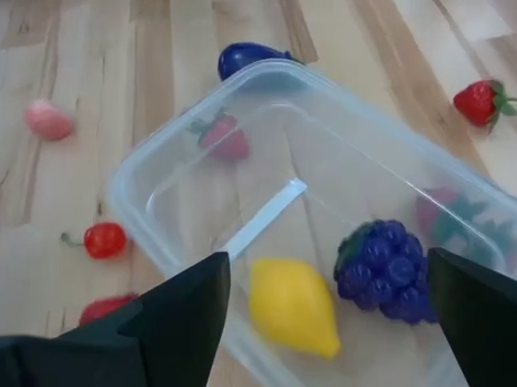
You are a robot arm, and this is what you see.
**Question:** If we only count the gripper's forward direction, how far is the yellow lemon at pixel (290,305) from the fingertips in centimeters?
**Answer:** The forward distance from the fingertips along the gripper's axis to the yellow lemon at pixel (290,305) is 5.6 cm.

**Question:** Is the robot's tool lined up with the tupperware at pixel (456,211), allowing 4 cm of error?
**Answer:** No

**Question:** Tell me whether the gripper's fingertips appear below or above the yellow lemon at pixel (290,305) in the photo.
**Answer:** In the photo, the gripper's fingertips are above the yellow lemon at pixel (290,305).

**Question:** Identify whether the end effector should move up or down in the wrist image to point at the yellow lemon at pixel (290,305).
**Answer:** To aim directly at the yellow lemon at pixel (290,305), the end effector must shift, in its own camera frame, down.

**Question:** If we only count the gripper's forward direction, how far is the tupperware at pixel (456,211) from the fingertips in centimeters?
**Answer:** The approach depth from the fingertips to the tupperware at pixel (456,211) is about 6.5 cm.

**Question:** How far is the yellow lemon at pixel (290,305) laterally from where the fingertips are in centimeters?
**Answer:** Measured left/right from the fingertips, the yellow lemon at pixel (290,305) sits 1.2 cm left.

